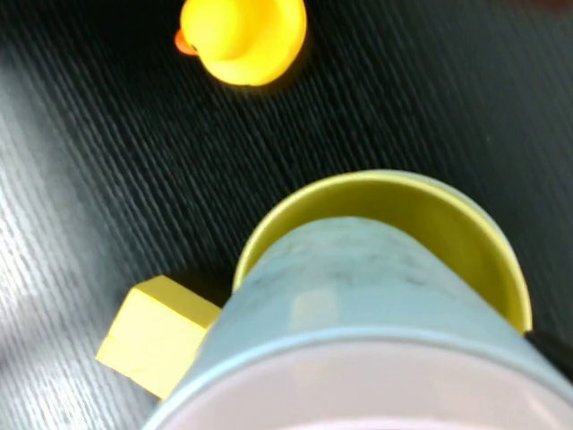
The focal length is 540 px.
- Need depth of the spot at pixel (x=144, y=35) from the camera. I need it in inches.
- about 9.5 inches
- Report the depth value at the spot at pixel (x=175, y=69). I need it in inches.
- about 9.5 inches
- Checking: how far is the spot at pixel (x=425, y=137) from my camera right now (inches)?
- about 9.1 inches
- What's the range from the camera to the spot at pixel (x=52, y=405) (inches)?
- about 10.2 inches
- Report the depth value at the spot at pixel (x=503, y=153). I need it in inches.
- about 8.9 inches
